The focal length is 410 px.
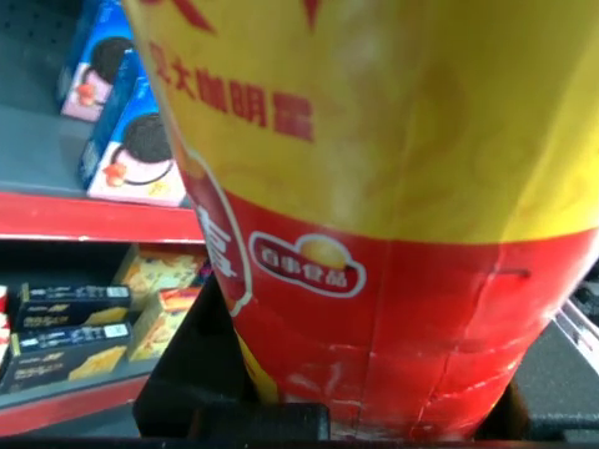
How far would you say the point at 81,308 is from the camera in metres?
0.735

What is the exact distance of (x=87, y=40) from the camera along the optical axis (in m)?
0.441

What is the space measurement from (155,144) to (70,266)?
49.7cm

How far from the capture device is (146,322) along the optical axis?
30.32 inches

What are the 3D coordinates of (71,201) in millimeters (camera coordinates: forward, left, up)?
(400, 215, 22)

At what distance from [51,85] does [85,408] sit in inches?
21.51

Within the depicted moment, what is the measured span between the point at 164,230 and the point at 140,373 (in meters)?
0.448

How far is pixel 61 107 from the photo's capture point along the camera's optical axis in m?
0.484

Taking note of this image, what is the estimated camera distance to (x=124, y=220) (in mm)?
439

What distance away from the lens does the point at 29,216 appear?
386 mm

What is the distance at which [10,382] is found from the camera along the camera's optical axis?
628mm

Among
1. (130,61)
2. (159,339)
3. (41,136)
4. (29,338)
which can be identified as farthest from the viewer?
(159,339)

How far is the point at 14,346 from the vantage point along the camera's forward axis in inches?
23.74

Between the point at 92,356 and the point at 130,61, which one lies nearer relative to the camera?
the point at 130,61

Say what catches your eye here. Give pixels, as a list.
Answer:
- held can (429,187)

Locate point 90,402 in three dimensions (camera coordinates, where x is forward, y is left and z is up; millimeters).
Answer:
(740, 366, -313)

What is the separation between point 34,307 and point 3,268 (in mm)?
89

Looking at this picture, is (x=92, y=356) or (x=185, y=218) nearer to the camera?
(x=185, y=218)
